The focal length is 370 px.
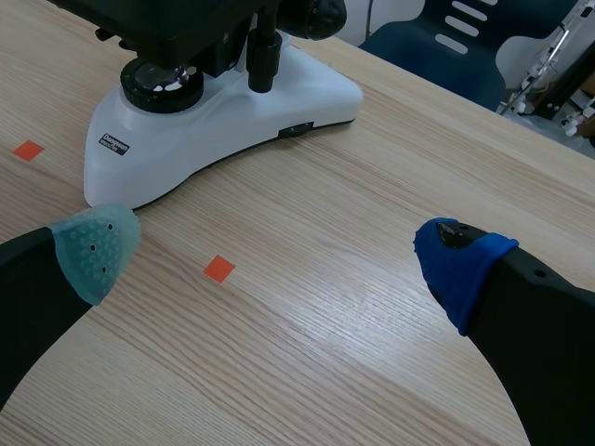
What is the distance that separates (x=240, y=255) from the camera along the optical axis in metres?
0.316

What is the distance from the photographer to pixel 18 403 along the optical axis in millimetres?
232

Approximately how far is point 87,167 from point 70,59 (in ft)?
0.664

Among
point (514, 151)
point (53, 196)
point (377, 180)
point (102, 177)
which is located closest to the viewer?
point (102, 177)

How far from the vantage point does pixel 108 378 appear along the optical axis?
0.249 meters

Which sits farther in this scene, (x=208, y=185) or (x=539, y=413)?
(x=208, y=185)

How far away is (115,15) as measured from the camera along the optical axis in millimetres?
177

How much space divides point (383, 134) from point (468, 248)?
0.357 meters

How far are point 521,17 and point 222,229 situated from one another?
1.076 m

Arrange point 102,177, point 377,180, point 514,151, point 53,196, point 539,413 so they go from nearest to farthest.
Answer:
point 539,413 < point 102,177 < point 53,196 < point 377,180 < point 514,151

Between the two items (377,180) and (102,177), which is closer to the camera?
(102,177)

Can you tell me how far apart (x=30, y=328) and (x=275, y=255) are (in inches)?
9.58

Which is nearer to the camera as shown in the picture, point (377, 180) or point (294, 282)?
point (294, 282)

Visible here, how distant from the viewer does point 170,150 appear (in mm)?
291

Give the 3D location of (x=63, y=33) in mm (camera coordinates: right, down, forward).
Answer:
(-285, -223, 426)

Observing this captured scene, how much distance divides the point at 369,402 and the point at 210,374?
0.120 metres

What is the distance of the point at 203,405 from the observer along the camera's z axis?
0.821 feet

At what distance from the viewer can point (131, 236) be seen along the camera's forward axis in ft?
0.350

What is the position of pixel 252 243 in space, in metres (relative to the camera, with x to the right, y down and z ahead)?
(-0.045, 0.021, 0.324)

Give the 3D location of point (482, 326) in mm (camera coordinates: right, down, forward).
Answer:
(45, 27, 91)

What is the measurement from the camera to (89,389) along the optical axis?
24.3 centimetres

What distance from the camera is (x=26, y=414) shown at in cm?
23.0

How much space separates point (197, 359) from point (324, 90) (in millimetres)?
281
